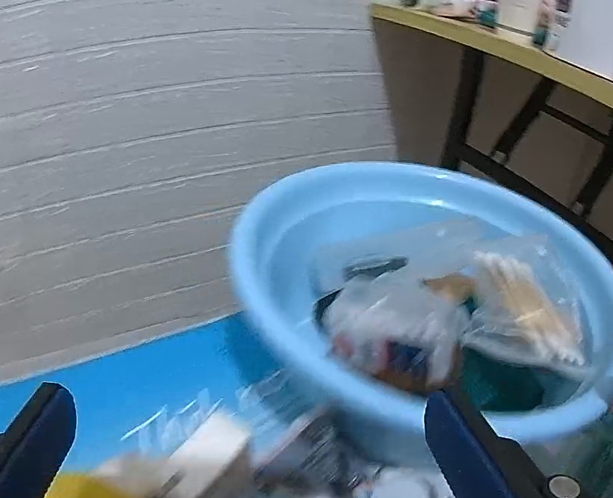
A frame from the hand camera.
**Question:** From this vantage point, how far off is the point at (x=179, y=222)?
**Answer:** 74.7 cm

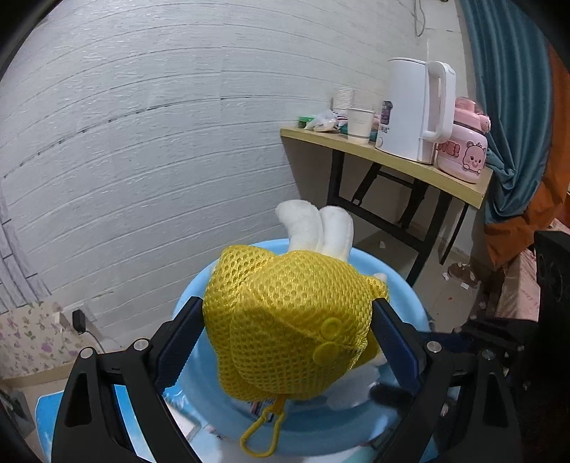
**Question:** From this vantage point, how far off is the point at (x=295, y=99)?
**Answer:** 60.3 cm

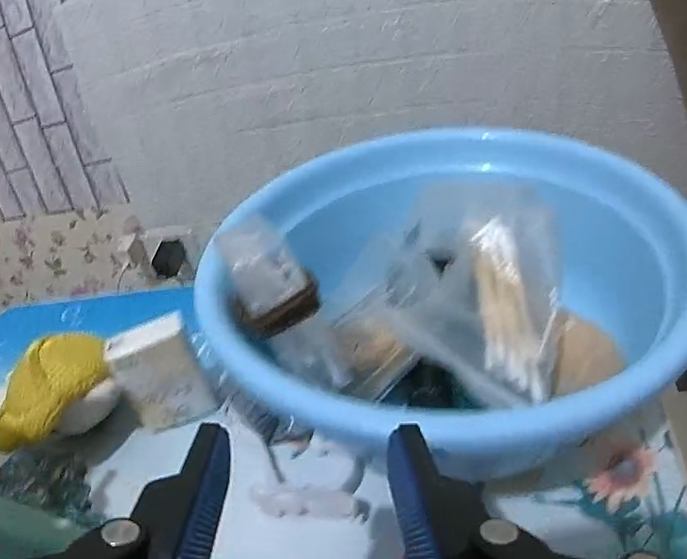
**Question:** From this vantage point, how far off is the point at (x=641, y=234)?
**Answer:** 24.4 cm

